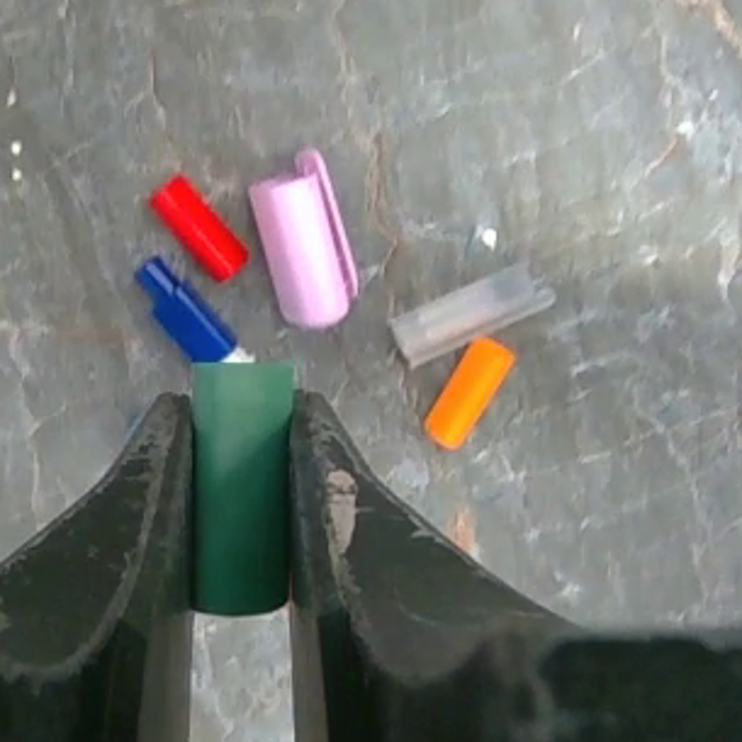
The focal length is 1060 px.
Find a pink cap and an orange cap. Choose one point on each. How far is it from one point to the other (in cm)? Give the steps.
Pink cap: pixel (307, 256), depth ≈ 27.1 cm
Orange cap: pixel (487, 358), depth ≈ 28.7 cm
Offset in the image plane ≈ 5.7 cm
Depth offset = 28.7 − 27.1 = 1.6 cm
Straight-line distance = √(offset in the image plane² + depth offset²) = √(5.7² + 1.6²) = 5.9 cm
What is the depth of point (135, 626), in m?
0.073
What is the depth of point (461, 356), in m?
0.294
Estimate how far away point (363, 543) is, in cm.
9.0
